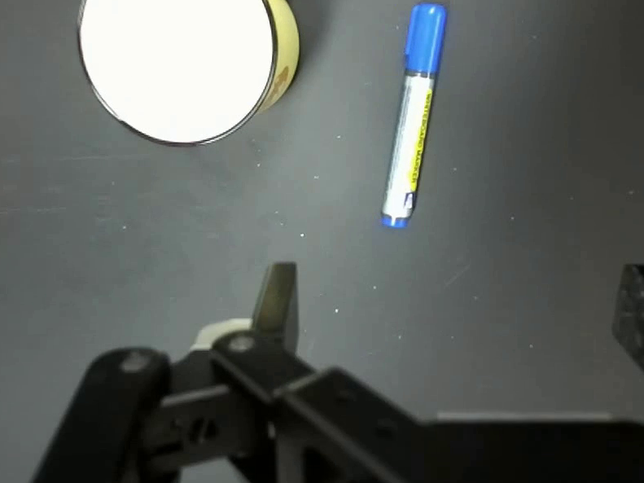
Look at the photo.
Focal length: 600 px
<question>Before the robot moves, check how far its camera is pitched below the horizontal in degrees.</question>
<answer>70°</answer>
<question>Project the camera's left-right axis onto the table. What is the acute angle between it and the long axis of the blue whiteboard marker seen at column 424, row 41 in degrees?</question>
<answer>84°</answer>
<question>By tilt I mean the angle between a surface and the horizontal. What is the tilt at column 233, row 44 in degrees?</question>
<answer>1°</answer>
